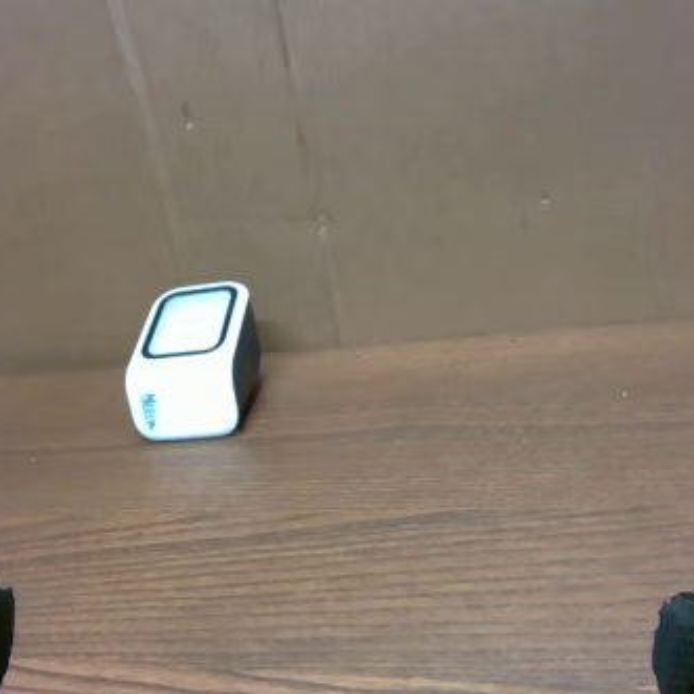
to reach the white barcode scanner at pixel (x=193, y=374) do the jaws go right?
no

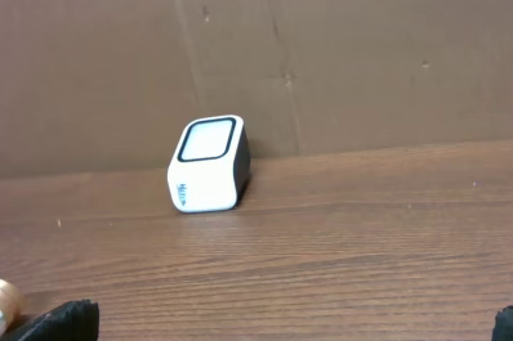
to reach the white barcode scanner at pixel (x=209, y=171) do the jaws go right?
no

